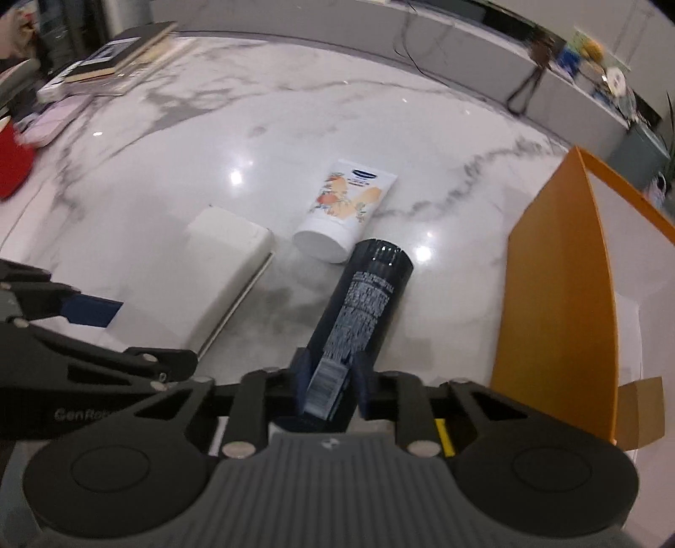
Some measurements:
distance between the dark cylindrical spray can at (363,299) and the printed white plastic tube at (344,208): 74mm
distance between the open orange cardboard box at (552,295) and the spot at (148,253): 289mm
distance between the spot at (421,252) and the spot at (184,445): 225mm
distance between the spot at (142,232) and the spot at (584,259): 316mm
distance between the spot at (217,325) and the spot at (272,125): 230mm
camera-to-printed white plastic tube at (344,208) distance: 223mm
